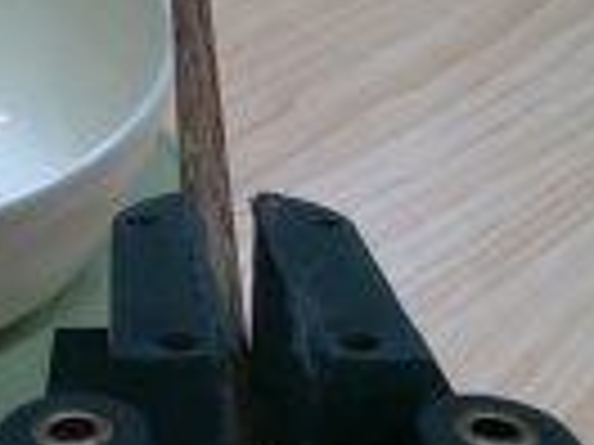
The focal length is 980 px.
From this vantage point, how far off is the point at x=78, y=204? It's roughly 17.3 cm from the lens.
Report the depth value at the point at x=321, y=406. That's 8.0 cm.
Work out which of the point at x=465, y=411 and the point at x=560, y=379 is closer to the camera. The point at x=465, y=411 is in front.
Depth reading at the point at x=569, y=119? Approximately 31.6 cm.
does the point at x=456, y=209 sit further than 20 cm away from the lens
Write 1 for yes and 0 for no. 1
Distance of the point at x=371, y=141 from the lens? 29.4 cm from the camera.
